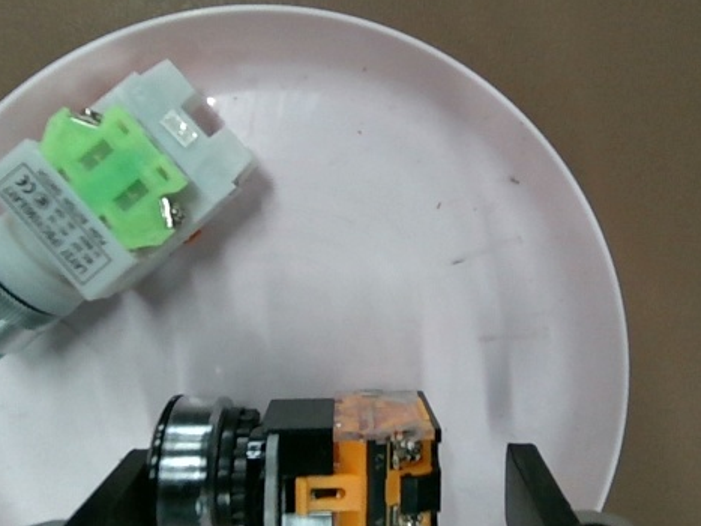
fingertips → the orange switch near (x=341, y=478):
1.4 in
